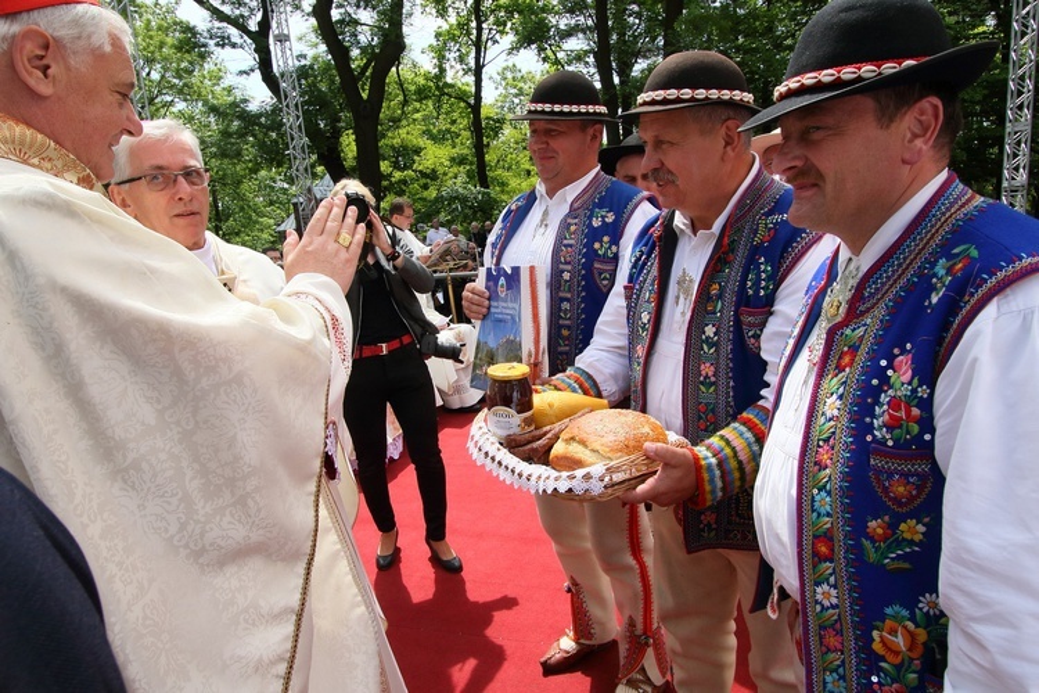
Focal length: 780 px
Q1. Judging by the image, how wide do you think the glass jar is?
A) 0.10 meters B) 0.05 meters
A1. A

Q2. With the gripper opened to 0.2 meters, will the brown leather shoe located at 568,654 fit between the fingers?
A) No B) Yes
A2. B

Q3. Give me a length estimate for the round bread loaf.
A) 0.32 meters B) 0.23 meters
A3. B

